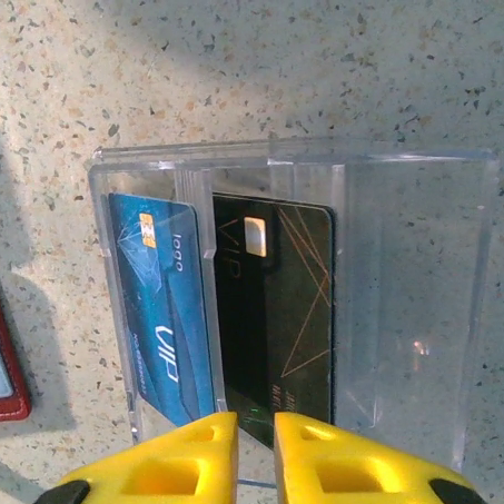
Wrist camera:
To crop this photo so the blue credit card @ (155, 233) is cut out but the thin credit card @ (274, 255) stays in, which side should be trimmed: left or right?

Left.

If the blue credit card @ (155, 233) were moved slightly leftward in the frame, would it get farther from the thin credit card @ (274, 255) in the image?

Yes.

